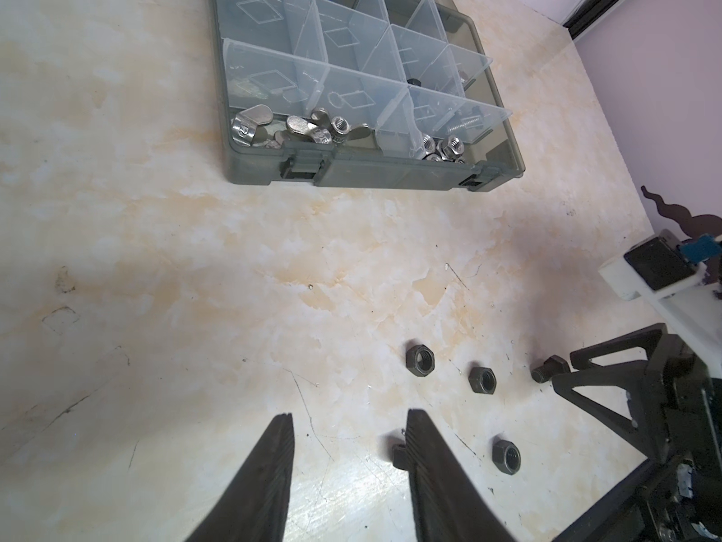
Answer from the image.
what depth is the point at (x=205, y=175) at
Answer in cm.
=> about 21.1 cm
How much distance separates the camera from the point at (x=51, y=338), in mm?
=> about 152 mm
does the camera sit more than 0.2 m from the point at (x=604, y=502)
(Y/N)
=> Y
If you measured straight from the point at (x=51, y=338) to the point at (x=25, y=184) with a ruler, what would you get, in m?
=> about 0.084 m
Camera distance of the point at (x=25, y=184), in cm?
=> about 16.1 cm
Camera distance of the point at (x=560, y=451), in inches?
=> about 12.3 in
